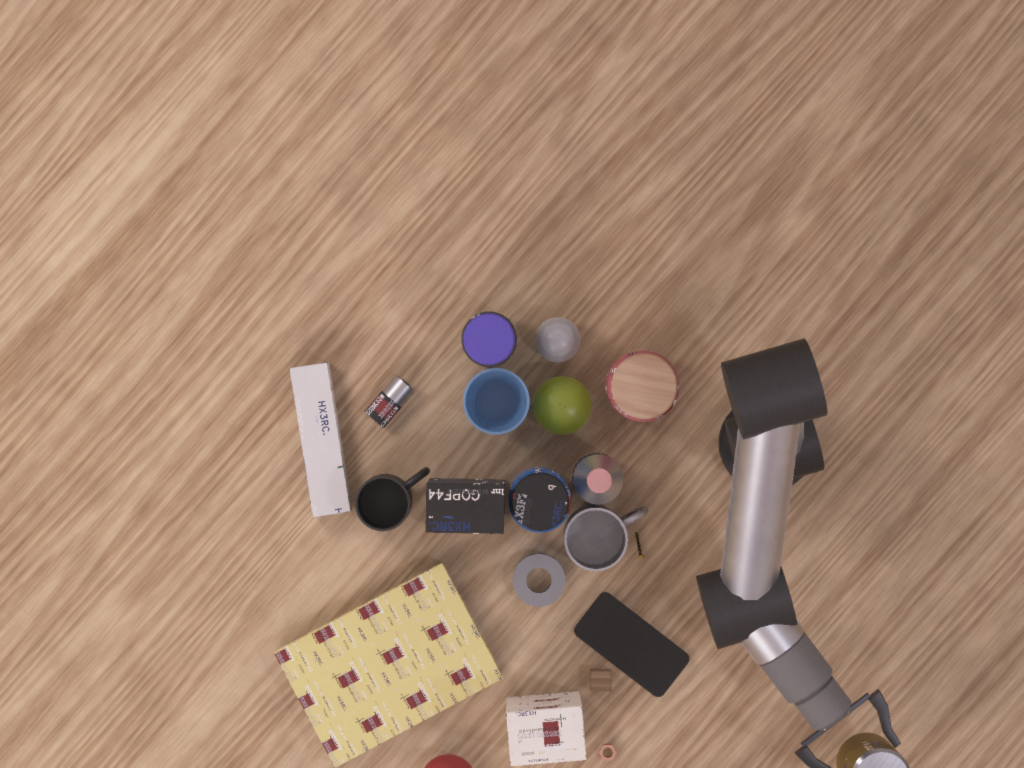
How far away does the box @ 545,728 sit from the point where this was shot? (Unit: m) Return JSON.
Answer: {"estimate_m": 3.58}
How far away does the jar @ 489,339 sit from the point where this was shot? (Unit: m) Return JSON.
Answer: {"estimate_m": 3.61}
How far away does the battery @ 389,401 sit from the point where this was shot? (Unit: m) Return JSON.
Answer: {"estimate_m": 3.71}
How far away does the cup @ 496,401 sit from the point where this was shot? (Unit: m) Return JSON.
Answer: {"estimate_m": 3.74}
